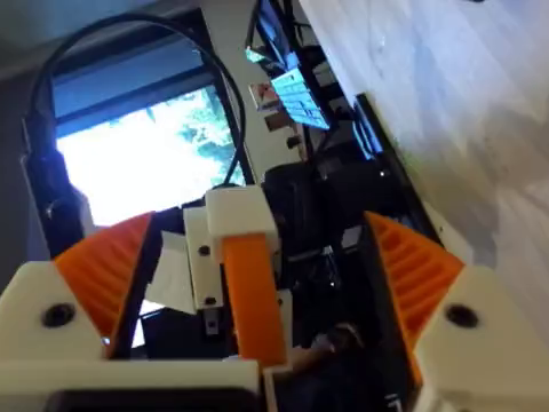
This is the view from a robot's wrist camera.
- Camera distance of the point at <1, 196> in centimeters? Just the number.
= 235.6
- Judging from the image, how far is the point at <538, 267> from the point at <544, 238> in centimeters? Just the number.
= 2.4
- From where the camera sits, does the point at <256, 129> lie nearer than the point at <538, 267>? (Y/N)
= N
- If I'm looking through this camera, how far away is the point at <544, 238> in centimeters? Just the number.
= 22.7
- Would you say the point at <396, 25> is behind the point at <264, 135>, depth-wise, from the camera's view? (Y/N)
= N
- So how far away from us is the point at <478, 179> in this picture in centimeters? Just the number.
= 27.4
